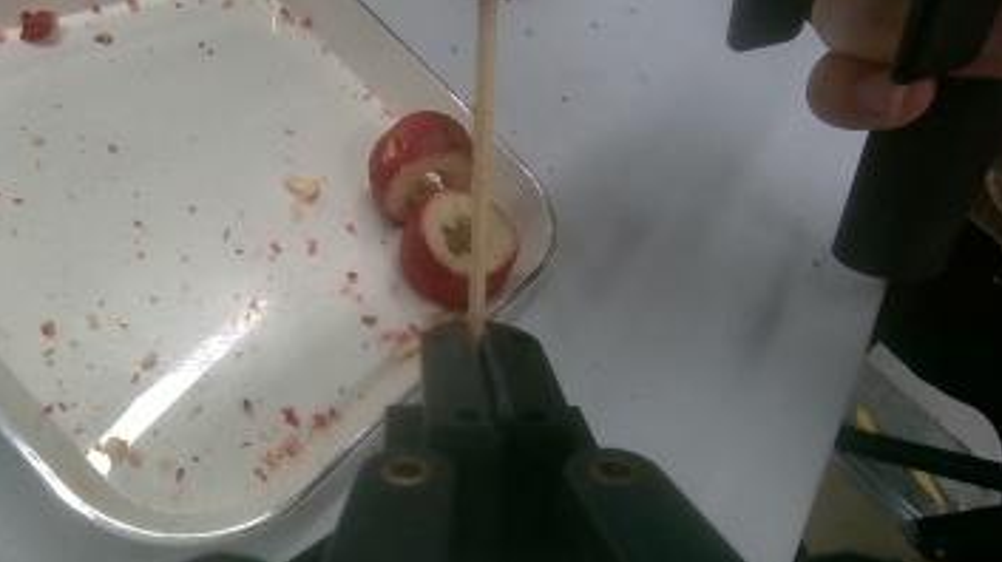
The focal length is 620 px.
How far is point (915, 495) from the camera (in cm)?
133.7
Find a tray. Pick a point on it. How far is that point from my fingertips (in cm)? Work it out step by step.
Where the fingertips would meet: pixel (467, 376), depth ≈ 11.4 cm
Tray: pixel (168, 313), depth ≈ 14.1 cm
Ahead = object depth − fingertip depth = 14.1 − 11.4 = 2.7 cm
Right of the fingertips ≈ -6.6 cm
Down from the fingertips ≈ -1.2 cm
Total distance = √(ahead² + right² + down²) = √(2.7² + (-6.6)² + (-1.2)²) = 7.2 cm
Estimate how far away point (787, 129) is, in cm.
31.3
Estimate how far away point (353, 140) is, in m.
0.188
